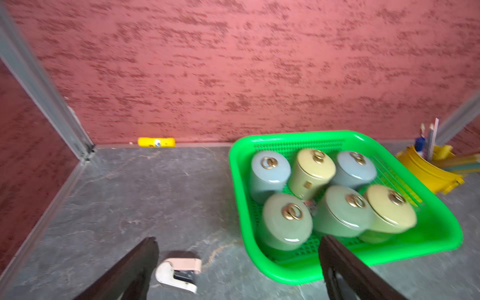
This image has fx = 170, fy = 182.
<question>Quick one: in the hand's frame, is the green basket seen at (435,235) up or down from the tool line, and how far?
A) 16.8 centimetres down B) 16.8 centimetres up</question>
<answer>A) 16.8 centimetres down</answer>
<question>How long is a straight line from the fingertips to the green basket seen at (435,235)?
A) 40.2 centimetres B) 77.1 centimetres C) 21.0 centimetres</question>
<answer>A) 40.2 centimetres</answer>
